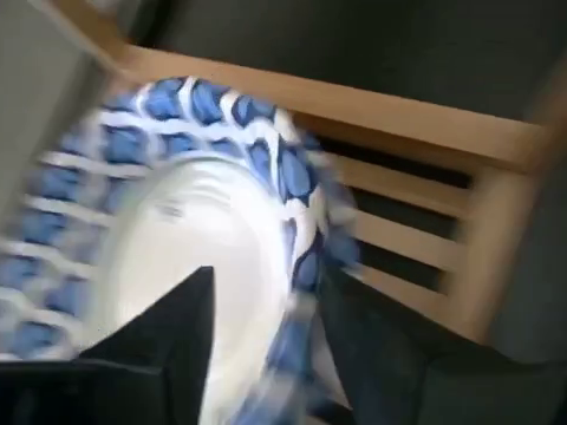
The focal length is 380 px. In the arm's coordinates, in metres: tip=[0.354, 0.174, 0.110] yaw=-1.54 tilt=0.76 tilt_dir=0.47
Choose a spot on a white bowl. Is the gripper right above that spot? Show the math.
White bowl: at (196, 224)
Where the gripper would land: (296, 295)
Gap right in the picture ≈ -0.062 m
Gap up in the picture ≈ 0.045 m
Picture right, in the arm's axes = (cos(yaw), sin(yaw)) = (cos(-1.54), sin(-1.54)) = (0.031, -1.000)
Picture up, in the arm's axes = (-sin(yaw), cos(yaw)) = (1.000, 0.031)
Move = gap right × picture right + gap up × picture up = -0.062 × (0.031, -1.000) + 0.045 × (1.000, 0.031) = (0.043, 0.063) m
New position = tip + move = (0.354, 0.174) + (0.043, 0.063) = (0.397, 0.237) m
Distance to move = √(0.043² + 0.063²) = 0.076 m
Lined up (within 0.02 m)? 0.076 ≥ 0.02, so no
